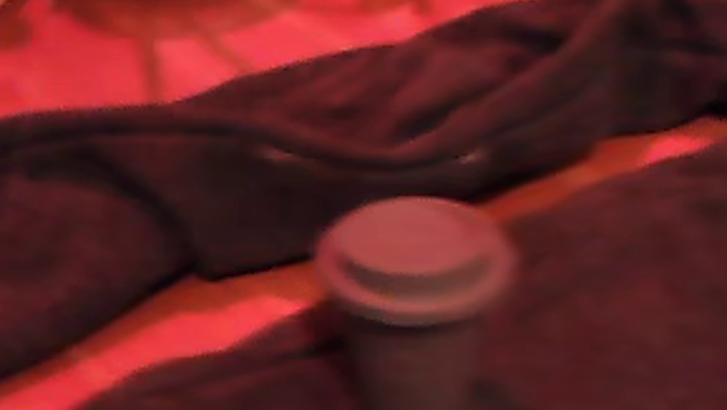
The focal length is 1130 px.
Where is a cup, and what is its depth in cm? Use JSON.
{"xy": [416, 270], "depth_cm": 20.1}
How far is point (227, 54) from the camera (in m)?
0.378
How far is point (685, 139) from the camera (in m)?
0.327
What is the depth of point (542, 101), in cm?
28.1
